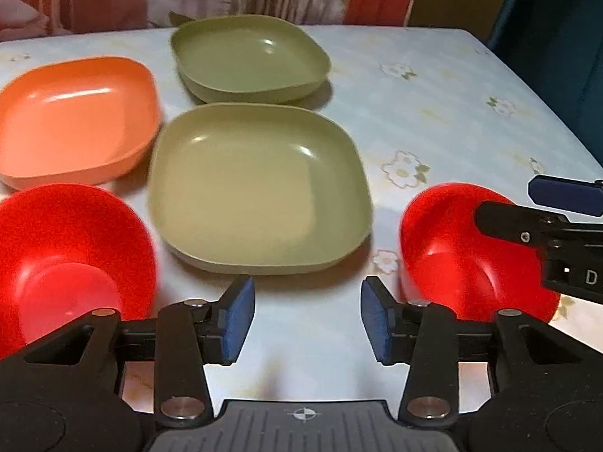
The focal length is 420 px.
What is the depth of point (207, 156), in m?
0.291
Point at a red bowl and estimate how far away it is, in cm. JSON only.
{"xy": [57, 252], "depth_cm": 20.6}
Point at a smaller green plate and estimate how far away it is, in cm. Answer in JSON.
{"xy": [240, 58], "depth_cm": 39.1}
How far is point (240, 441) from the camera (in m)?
0.052
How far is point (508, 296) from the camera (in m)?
0.237
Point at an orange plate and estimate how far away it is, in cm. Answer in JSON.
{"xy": [79, 121], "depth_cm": 29.4}
